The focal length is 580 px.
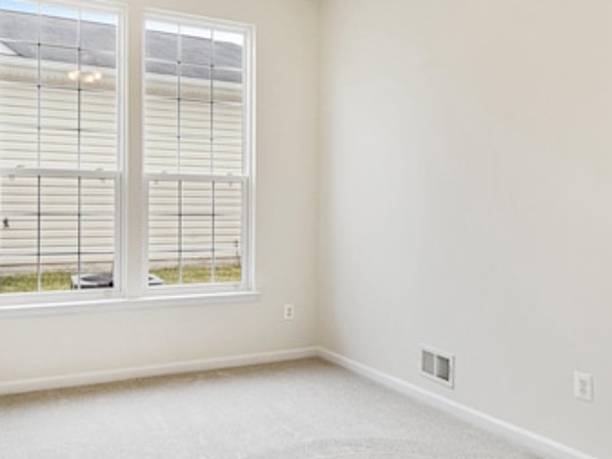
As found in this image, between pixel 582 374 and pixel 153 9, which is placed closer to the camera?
pixel 582 374

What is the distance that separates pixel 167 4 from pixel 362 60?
4.77ft

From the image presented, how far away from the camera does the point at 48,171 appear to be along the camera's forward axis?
370 cm

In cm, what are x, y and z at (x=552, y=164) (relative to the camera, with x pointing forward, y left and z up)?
(287, -119, 32)

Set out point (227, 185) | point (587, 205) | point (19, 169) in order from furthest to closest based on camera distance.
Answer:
point (227, 185)
point (19, 169)
point (587, 205)

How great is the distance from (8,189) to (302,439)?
7.88ft

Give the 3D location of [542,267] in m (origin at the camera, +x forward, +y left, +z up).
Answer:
(2.94, -1.15, -0.18)

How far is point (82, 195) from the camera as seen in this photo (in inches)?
151

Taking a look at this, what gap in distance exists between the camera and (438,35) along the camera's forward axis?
3.51 meters

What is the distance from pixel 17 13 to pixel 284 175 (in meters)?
2.18

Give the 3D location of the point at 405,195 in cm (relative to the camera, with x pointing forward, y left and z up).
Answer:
(378, -64, 23)

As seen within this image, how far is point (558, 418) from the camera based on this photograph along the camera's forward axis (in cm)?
288

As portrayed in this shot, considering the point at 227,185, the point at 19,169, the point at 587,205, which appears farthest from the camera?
the point at 227,185

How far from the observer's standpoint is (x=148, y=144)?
4054 millimetres

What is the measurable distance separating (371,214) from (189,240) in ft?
4.42

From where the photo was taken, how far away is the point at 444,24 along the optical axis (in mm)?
3468

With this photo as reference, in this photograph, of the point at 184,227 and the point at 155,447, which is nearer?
the point at 155,447

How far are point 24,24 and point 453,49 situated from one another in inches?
108

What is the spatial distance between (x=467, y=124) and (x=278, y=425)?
6.52 ft

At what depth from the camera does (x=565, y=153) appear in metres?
2.81

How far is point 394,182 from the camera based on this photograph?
387 cm

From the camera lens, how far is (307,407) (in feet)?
11.5

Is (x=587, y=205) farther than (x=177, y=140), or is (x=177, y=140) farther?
(x=177, y=140)
